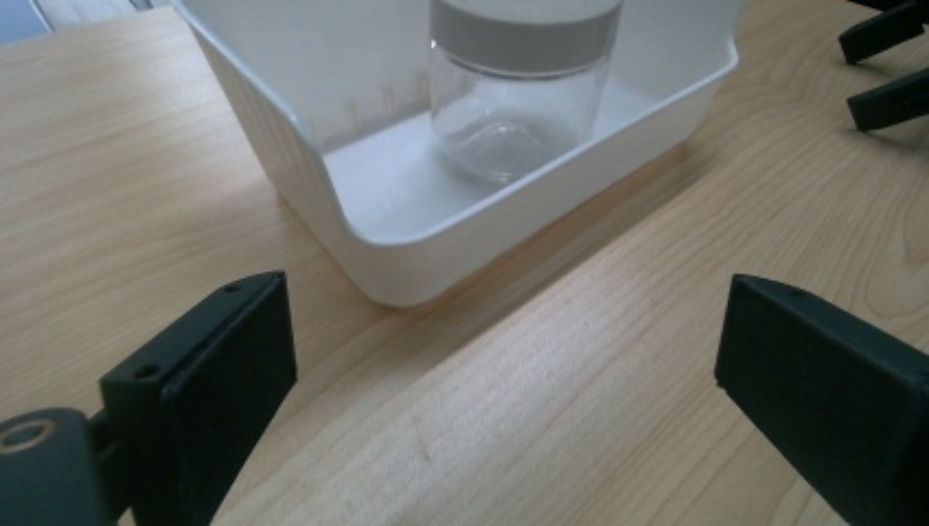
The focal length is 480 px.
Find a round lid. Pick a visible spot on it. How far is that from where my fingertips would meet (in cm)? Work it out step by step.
Where the fingertips would meet: pixel (505, 294), depth: about 11.4 cm
Round lid: pixel (533, 38), depth: about 17.0 cm
Ahead = object depth - fingertip depth = 17.0 - 11.4 = 5.6 cm
Right of the fingertips: about 1.5 cm
Down from the fingertips: about -8.8 cm
Distance = sqrt(ahead^2 + right^2 + down^2) = sqrt(5.6^2 + 1.5^2 + (-8.8)^2) = 10.5 cm
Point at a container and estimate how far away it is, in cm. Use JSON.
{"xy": [318, 60], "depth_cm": 23.8}
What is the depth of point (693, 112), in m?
0.24
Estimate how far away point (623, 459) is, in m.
0.16
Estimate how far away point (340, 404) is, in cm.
17.3
